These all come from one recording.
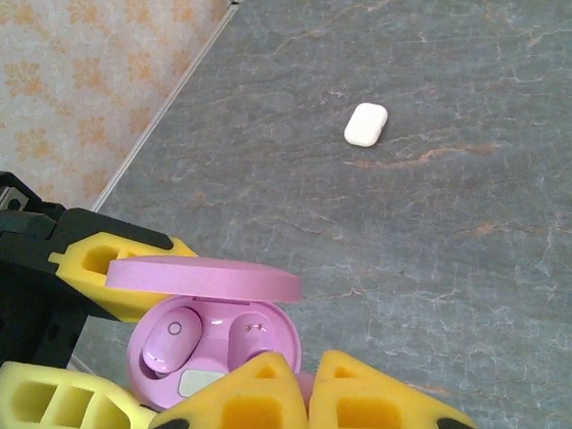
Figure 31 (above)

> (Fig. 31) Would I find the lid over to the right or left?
Left.
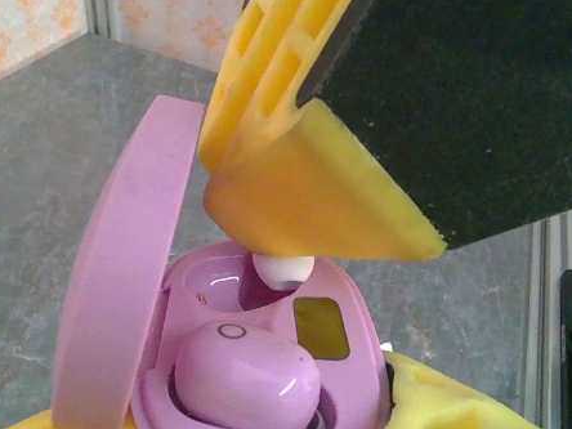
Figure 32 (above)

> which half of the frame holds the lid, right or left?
Left.
